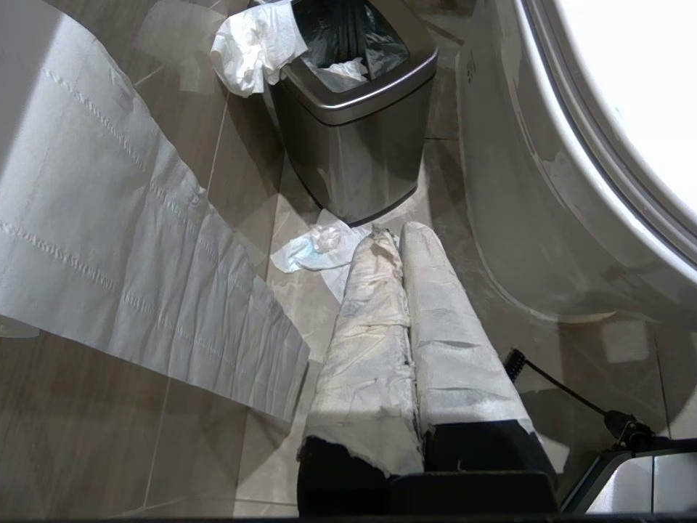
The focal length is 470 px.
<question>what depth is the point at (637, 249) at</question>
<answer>Somewhere near 0.337 m.</answer>
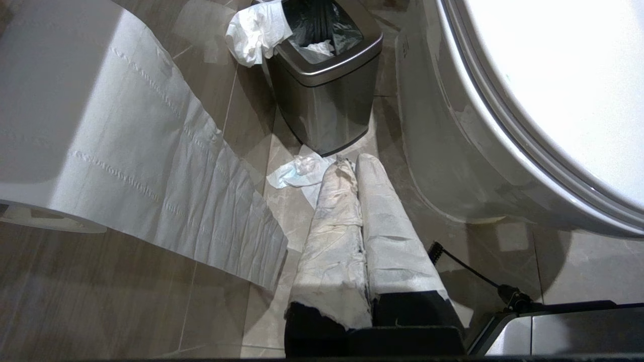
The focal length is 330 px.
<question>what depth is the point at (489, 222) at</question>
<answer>Somewhere near 0.704 m.</answer>
